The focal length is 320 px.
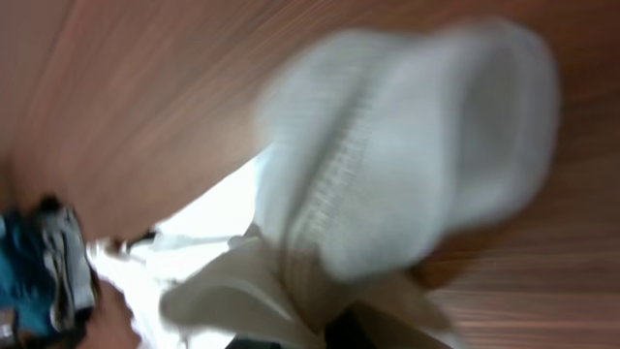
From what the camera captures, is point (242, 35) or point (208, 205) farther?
point (208, 205)

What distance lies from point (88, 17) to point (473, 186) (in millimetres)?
531

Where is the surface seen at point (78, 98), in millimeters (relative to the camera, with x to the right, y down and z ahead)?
(-371, -122, 507)

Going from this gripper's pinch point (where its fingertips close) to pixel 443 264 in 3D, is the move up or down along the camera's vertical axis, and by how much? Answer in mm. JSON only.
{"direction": "down", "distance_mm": 27}

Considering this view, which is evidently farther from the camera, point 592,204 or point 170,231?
point 170,231

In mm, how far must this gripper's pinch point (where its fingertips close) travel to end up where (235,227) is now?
251

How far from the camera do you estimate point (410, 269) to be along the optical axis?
222 millimetres

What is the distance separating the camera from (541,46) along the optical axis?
163 mm

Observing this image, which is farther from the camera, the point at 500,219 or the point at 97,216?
the point at 97,216

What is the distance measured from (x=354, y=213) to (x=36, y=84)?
72.3cm

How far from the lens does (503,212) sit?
18.3 cm

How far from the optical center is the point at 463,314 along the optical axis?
21.3 centimetres

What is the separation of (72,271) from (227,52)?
57.9 centimetres

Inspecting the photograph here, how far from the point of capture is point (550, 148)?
16.7 centimetres

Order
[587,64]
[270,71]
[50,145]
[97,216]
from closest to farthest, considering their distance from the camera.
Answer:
[587,64], [270,71], [97,216], [50,145]

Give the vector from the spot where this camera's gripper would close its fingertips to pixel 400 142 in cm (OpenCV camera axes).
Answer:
(5.6, -5.3, 9.2)

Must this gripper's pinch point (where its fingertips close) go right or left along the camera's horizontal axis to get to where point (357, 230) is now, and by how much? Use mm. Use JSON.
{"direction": "right", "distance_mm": 33}

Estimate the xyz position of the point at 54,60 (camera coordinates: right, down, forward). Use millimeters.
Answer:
(-434, -194, 535)

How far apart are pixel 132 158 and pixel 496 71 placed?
0.444 metres

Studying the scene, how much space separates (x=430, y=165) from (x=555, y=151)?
0.064 metres

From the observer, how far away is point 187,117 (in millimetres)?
349

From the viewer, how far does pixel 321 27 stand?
0.235 meters

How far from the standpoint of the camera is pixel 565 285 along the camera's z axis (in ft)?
0.579

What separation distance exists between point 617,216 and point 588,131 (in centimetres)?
4.6

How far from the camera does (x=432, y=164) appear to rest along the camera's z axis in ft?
0.599

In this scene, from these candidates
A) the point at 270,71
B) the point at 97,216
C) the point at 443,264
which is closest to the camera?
the point at 443,264

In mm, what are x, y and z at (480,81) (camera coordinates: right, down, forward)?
(91, -48, 164)
